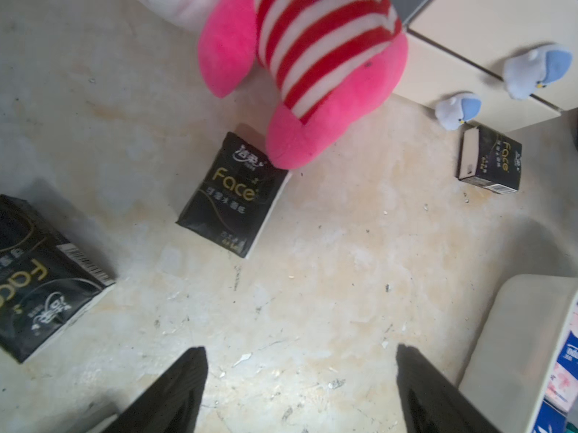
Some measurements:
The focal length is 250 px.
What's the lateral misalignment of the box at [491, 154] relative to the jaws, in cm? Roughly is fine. Around 17 centimetres to the right.
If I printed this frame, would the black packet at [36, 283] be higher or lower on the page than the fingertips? The black packet at [36, 283] is higher in the frame.
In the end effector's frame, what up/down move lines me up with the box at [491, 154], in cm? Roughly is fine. The TCP, moving up or down in gripper coordinates to center on the box at [491, 154], needs to go 4 centimetres up.
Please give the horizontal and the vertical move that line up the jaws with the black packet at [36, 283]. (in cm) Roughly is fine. You'd go 13 centimetres to the left and 1 centimetre up.
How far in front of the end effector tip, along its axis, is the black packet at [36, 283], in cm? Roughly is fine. Around 3 centimetres to go.
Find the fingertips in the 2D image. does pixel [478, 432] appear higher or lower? In the 2D image, pixel [478, 432] appears lower than the fingertips.
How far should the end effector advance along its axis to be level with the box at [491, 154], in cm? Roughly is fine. 17 centimetres more.
